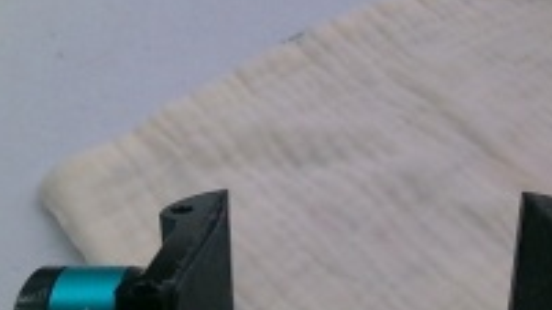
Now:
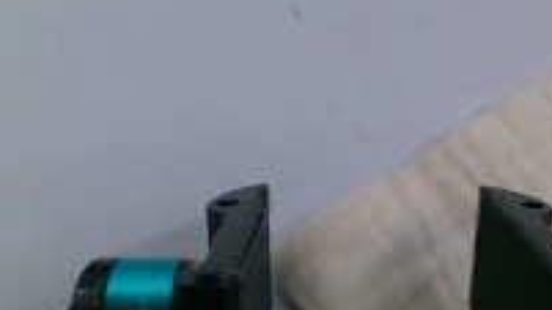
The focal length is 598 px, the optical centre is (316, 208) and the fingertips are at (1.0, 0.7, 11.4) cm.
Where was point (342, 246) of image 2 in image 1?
[79, 178]
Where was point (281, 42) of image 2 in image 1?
[48, 73]
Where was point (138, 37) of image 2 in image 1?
out of view
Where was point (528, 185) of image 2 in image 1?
[205, 132]
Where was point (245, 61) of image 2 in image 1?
[23, 88]
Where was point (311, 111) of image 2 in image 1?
[64, 108]
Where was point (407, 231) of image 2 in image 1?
[122, 165]
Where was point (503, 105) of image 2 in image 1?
[194, 89]
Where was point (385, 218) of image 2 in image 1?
[107, 158]
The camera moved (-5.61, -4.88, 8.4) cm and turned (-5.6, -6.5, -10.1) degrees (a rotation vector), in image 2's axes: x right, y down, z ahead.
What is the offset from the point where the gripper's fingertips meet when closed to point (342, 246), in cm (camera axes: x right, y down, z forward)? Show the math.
Same point in image 1: (79, 178)
Lens distortion: small
Corrected for the turn = (79, 178) rotated by (5.6, 6.5, 10.1) degrees = (165, 87)
Parallax in x = 165 - 342 = -177 px
Pixels from centre = 165 - 316 = -151 px
Depth = (focal length × move right - pixels from centre × move ahead) / parallax = (598 × (-5.61) - (-151) × 8.4) / (-177) = (-3354.78 - (-1268.4)) / (-177) = -2086.38 / (-177) = 11.8 cm
Right of the camera = (x - centre x) × depth / focal length = (342 - 316) × 11.8 / 598 = 0.5 cm
Down from the camera = (y - centre y) × depth / focal length = (246 - 208) × 11.8 / 598 = 0.7 cm
Offset = (right, down, depth) - fingertips = (0.5, 0.7, 11.8) - (1.0, 0.7, 11.4) = (-0.5, 0.0, 0.4) cm
Between the fingers? yes
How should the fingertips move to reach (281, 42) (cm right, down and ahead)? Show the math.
Same point in image 1: (48, 73)
Lens distortion: small
Corrected for the turn = (48, 73) rotated by (5.6, 6.5, 10.1) degrees = (151, -22)
Parallax in x = 151 - 281 = -130 px
Pixels from centre = 151 - 316 = -165 px
Depth = (focal length × move right - pixels from centre × move ahead) / parallax = (598 × (-5.61) - (-165) × 8.4) / (-130) = (-3354.78 - (-1386)) / (-130) = -1968.78 / (-130) = 15.1 cm
Right of the camera = (x - centre x) × depth / focal length = (281 - 316) × 15.1 / 598 = -0.9 cm
Down from the camera = (y - centre y) × depth / focal length = (42 - 208) × 15.1 / 598 = -4.2 cm
Offset = (right, down, depth) - fingertips = (-0.9, -4.2, 15.1) - (1.0, 0.7, 11.4) = (-1.9, -4.9, 3.7) cm
Between the fingers? no
